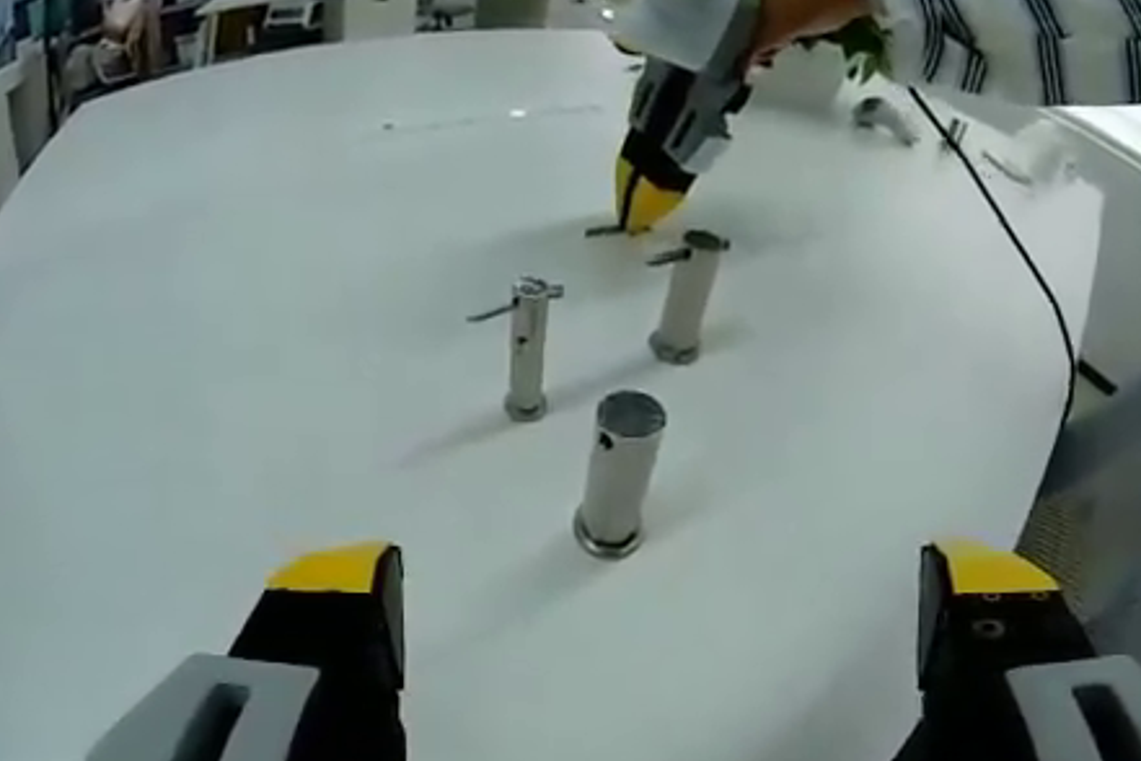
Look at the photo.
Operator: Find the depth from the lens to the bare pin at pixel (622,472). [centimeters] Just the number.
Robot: 15.6
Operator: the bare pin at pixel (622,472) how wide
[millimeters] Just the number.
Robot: 19
